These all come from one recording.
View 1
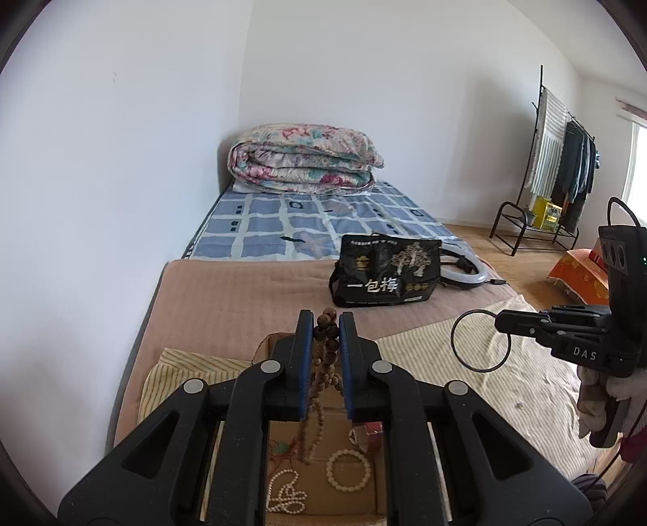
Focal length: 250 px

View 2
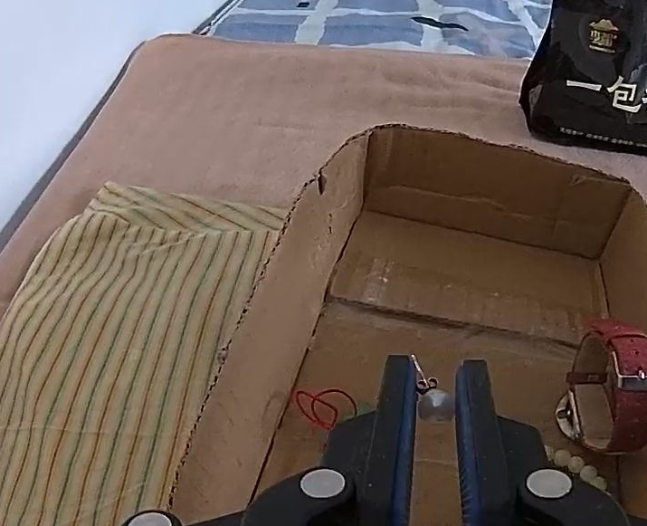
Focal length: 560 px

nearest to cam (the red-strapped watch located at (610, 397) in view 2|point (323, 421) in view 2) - The red-strapped watch located at (610, 397) in view 2.
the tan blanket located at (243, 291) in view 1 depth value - 19.9 inches.
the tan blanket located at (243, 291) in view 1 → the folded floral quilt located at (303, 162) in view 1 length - 30.9 inches.
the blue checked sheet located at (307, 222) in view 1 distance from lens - 34.2 inches.
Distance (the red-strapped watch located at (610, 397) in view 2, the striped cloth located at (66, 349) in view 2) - 10.3 inches.
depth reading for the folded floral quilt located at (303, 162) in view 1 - 43.3 inches.
